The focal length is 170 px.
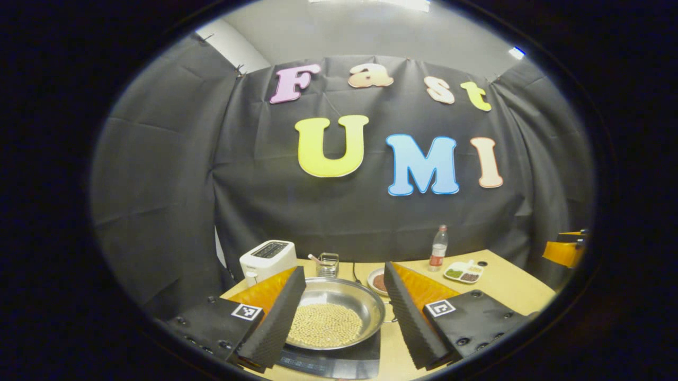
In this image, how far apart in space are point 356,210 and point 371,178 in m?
0.175

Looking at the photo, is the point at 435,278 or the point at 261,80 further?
the point at 261,80

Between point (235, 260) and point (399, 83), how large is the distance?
1.470 metres

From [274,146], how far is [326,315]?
0.799m

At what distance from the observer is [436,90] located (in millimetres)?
678

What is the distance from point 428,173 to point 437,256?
0.415 metres

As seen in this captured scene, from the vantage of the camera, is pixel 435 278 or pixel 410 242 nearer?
pixel 435 278

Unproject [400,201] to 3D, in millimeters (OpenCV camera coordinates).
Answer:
(274, 39, 719)

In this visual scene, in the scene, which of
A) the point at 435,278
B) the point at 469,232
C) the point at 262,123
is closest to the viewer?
the point at 435,278

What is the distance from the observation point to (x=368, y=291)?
36.0 cm

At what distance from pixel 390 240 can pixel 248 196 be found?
0.728 m

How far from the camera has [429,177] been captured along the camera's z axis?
0.693 metres

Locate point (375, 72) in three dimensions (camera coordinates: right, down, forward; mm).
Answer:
(210, -794, 716)

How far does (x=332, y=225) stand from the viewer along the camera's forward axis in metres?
0.756

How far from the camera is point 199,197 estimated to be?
645 mm

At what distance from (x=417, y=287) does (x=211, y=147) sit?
3.515 feet

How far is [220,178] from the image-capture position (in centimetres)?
75.9

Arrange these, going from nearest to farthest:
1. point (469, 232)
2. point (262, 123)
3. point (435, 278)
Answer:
point (435, 278) → point (469, 232) → point (262, 123)

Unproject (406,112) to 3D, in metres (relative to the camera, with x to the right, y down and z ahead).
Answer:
(0.332, -0.460, 0.707)

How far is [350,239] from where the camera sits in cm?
75.1

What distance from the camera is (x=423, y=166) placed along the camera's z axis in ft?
2.288

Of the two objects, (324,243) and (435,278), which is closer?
(435,278)

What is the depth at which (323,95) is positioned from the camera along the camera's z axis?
0.739m
